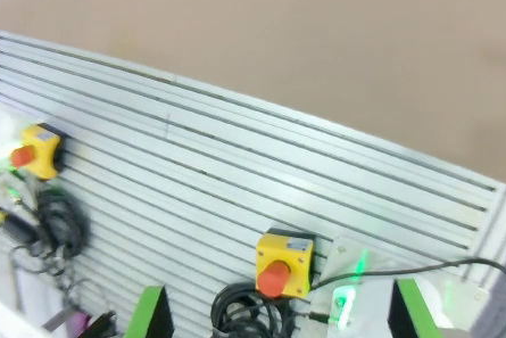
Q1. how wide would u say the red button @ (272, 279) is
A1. Around 0.035 m.

